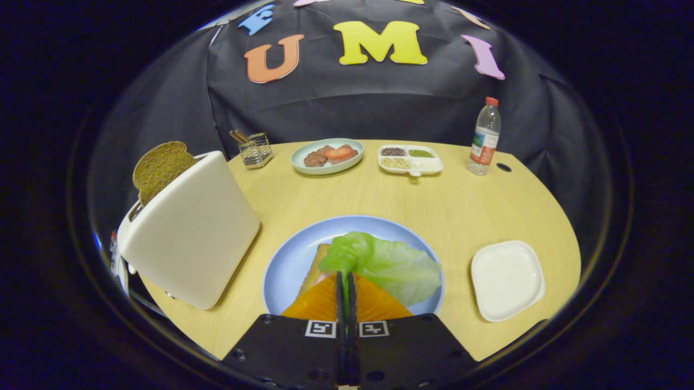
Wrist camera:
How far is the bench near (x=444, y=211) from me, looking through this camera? 276 mm
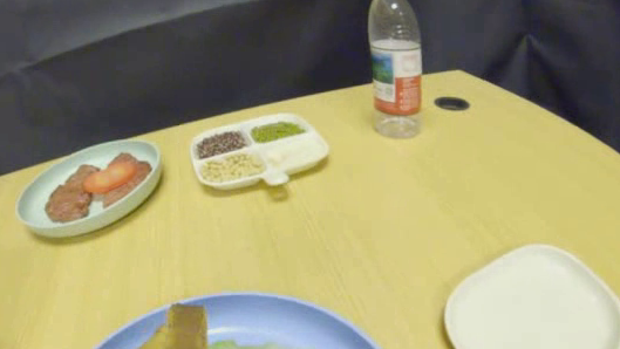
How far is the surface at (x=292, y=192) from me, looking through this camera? 399 mm
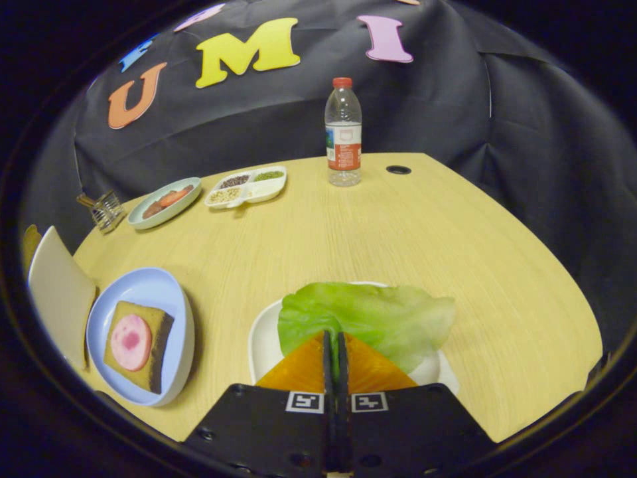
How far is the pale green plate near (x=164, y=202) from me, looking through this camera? 395 mm
